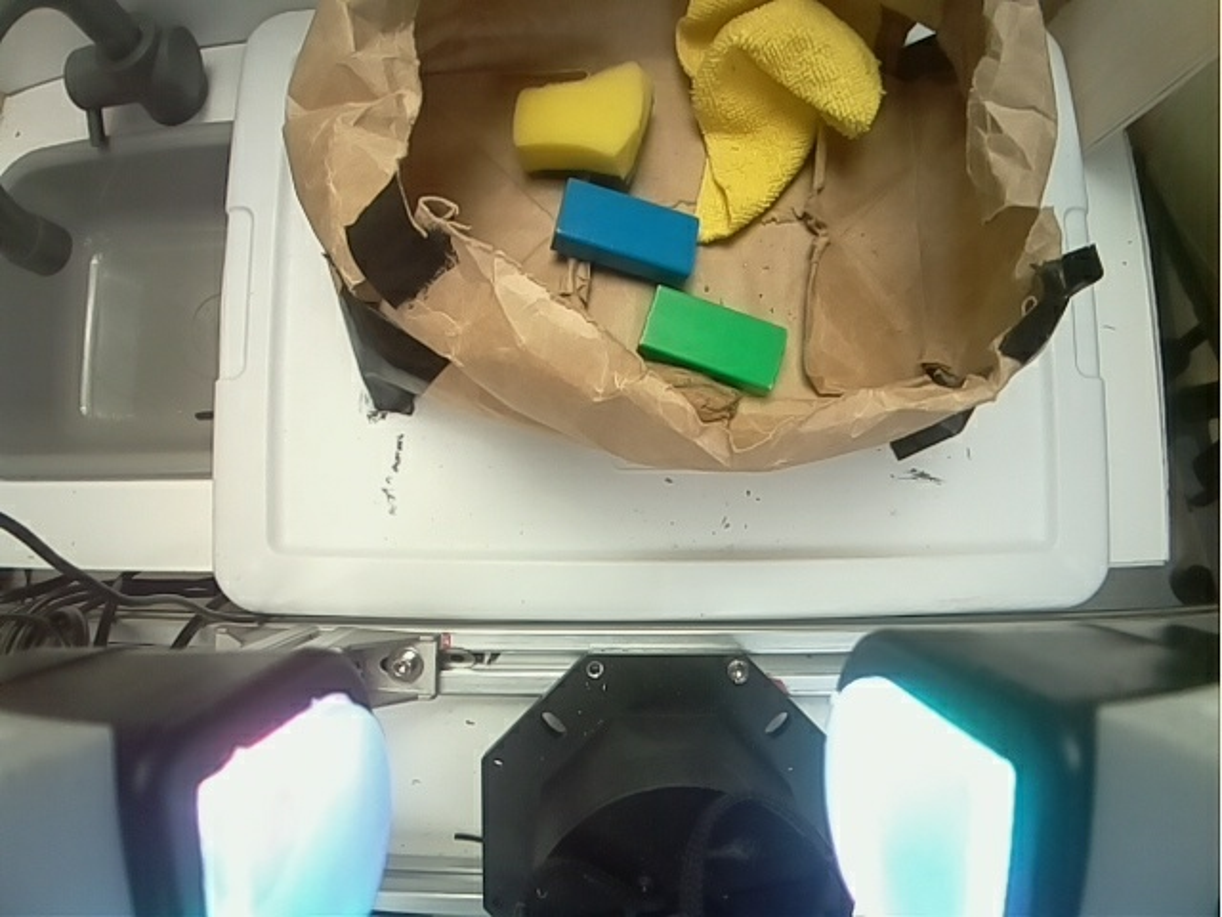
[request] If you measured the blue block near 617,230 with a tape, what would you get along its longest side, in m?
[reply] 0.060 meters.
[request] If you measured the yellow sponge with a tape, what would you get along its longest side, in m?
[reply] 0.054 meters.
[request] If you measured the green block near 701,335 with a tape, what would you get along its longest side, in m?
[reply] 0.060 meters.
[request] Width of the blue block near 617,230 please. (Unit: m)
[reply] 0.032 meters.
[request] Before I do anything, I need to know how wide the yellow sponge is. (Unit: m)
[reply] 0.037 meters.
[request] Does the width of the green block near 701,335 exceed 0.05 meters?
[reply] Nope.
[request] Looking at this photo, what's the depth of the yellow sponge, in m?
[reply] 0.257 meters.
